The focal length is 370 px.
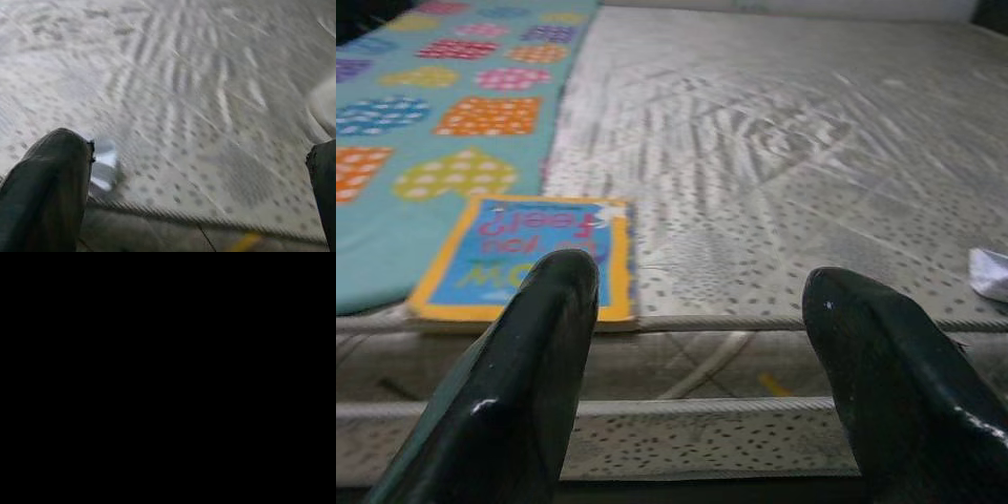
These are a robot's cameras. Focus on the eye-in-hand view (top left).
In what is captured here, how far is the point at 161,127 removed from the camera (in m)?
0.474

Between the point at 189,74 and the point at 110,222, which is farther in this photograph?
the point at 189,74

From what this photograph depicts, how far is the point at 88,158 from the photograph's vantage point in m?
0.099

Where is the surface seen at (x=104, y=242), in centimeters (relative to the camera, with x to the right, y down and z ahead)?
(-6.3, 11.6, 36.3)

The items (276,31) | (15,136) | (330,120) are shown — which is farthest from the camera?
(276,31)

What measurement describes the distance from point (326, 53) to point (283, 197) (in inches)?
20.12

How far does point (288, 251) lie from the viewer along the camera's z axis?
0.368 m

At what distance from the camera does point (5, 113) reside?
1.459 ft

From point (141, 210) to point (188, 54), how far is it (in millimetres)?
379

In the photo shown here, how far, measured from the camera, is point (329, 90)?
0.488m

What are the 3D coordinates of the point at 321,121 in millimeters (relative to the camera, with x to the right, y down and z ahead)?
(206, -6, 493)

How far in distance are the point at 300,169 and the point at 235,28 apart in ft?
1.490

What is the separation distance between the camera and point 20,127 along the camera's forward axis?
0.428 metres

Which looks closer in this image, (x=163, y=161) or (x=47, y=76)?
(x=163, y=161)

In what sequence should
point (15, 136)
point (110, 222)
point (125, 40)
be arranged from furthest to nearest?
point (125, 40) > point (15, 136) > point (110, 222)

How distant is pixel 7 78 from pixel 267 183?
365 mm

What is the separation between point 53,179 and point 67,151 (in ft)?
0.046

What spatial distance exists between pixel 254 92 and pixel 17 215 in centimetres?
56.8

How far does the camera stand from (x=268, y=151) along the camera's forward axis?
474mm

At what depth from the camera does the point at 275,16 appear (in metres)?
0.942

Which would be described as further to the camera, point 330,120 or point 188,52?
point 188,52

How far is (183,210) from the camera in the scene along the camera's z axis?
0.371 meters

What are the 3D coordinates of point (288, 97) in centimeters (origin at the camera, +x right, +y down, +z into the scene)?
(19.8, -4.6, 60.5)
